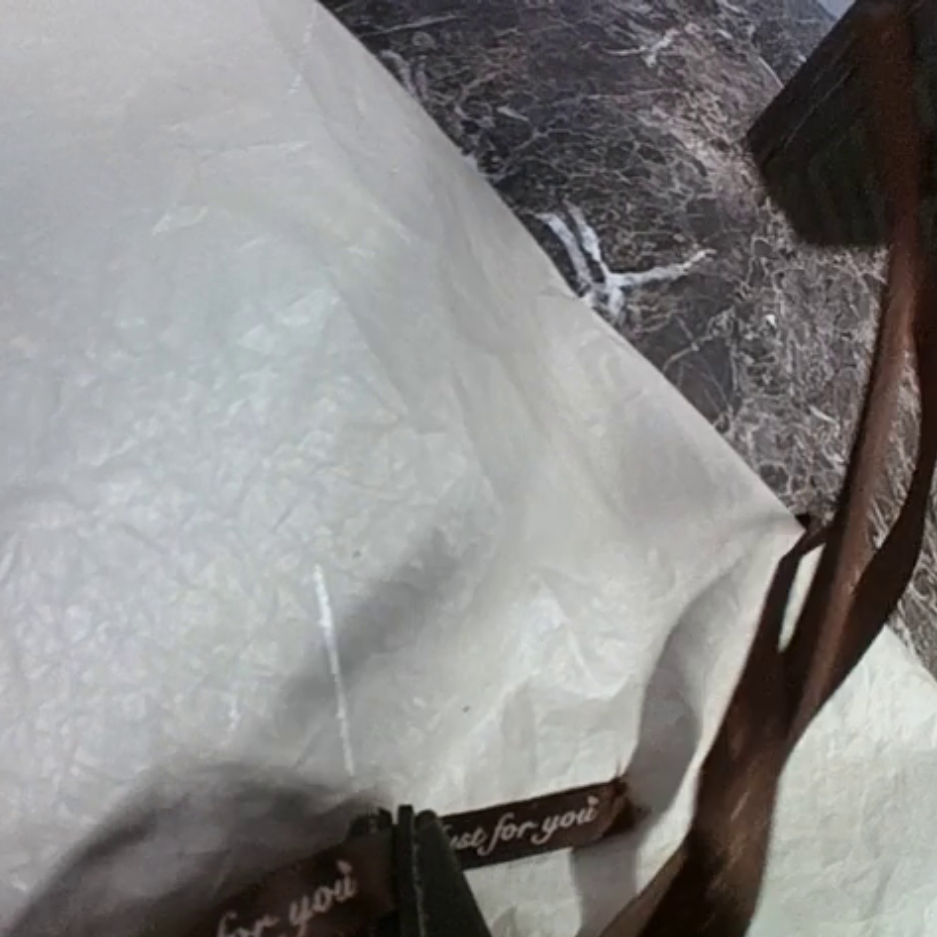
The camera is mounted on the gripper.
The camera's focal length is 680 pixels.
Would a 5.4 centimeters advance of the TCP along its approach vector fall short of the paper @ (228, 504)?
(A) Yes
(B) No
B

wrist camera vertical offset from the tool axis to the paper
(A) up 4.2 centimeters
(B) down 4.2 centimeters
A

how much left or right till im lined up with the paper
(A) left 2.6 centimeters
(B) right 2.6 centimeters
A

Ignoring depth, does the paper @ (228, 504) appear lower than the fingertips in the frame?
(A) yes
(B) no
B

